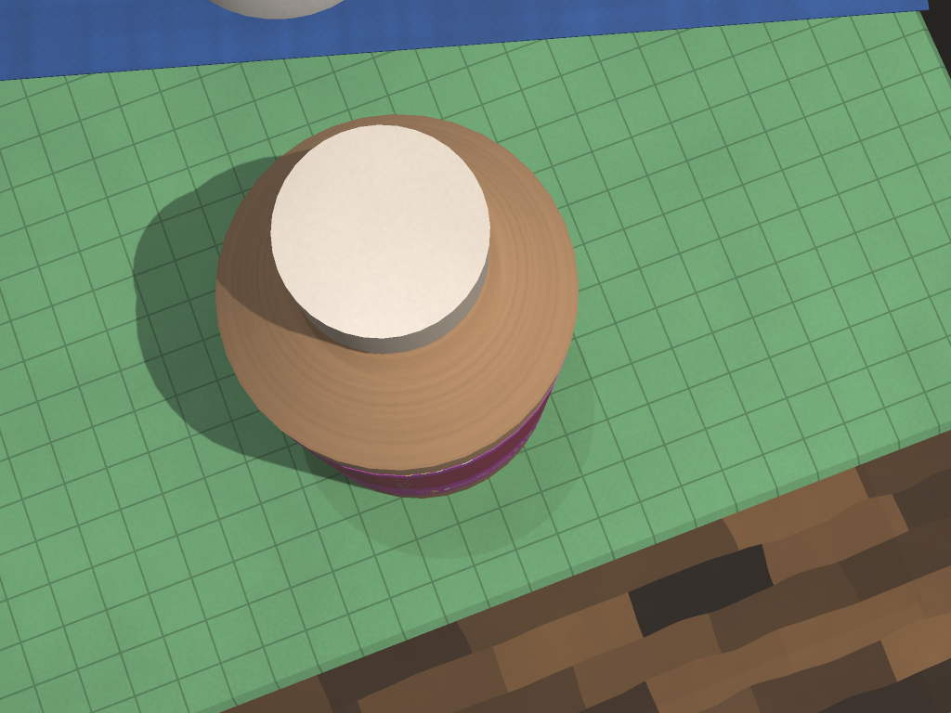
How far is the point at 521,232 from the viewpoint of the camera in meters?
0.21

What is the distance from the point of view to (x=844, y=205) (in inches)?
12.34

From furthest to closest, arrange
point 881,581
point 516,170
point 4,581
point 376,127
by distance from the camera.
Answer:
point 881,581
point 4,581
point 516,170
point 376,127

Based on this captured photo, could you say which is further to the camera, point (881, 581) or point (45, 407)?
point (881, 581)

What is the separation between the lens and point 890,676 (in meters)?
0.96

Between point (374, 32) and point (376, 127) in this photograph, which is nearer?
point (376, 127)

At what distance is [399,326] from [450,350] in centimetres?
2.0

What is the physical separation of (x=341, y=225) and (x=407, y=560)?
0.13m

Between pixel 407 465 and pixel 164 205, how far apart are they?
12.7 centimetres

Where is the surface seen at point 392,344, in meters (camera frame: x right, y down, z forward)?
(-0.012, -0.002, 0.187)

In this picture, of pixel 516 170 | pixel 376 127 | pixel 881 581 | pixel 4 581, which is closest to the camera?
pixel 376 127

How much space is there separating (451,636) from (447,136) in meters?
0.79

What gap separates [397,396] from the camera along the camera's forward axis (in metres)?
0.20

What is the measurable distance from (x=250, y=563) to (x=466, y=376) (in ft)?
0.38

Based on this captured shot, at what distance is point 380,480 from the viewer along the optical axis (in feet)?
0.80

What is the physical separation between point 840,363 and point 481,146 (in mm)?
125

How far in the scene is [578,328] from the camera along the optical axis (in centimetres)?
30.9

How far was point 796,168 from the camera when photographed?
0.32 metres

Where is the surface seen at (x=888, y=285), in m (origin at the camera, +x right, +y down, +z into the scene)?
(0.096, -0.016, 0.311)

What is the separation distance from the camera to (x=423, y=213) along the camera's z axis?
184 mm

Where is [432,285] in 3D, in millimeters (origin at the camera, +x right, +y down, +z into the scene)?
(-6, -10, 182)

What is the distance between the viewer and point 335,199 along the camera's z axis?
18.4 cm

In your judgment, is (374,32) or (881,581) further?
(881,581)
